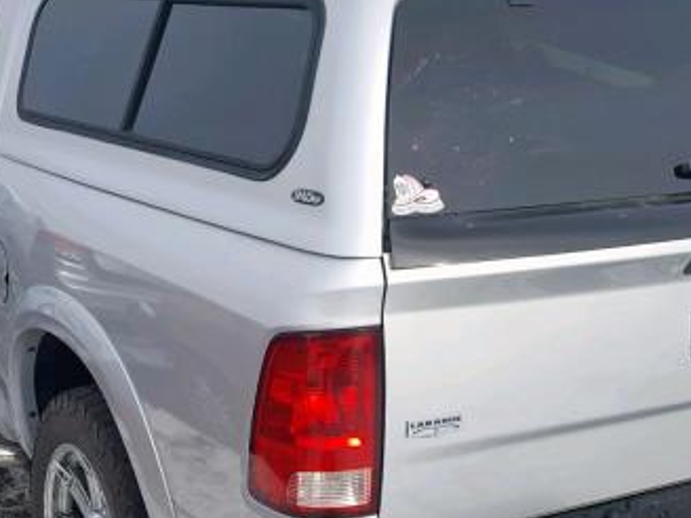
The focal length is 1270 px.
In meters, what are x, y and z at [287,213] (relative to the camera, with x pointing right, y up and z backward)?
(-0.11, 0.09, -2.52)

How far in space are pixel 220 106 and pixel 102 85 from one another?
678mm

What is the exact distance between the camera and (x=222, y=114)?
2.87 m

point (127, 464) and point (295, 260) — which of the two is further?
point (127, 464)

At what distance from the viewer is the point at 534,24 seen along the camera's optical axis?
8.92ft

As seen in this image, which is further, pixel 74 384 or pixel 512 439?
pixel 74 384

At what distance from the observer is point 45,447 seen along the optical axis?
11.1 ft

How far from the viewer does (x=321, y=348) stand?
2.34m

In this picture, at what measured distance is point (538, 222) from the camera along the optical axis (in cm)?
250

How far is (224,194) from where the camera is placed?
2.73 metres

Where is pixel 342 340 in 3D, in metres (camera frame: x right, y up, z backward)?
(-0.01, -0.15, -2.33)

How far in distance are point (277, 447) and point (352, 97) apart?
685mm

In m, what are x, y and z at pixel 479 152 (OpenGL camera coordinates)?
(0.27, 0.21, -2.55)

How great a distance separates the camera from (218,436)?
257cm

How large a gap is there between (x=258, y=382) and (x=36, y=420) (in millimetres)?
1432

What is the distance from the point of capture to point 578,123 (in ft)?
8.84

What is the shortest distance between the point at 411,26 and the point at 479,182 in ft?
1.11

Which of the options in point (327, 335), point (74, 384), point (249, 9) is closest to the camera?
point (327, 335)

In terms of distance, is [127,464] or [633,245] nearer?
[633,245]

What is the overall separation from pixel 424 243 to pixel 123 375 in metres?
0.90

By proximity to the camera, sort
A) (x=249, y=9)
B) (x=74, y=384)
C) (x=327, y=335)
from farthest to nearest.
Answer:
1. (x=74, y=384)
2. (x=249, y=9)
3. (x=327, y=335)

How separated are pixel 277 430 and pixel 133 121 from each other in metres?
1.13

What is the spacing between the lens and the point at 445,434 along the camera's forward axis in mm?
2425
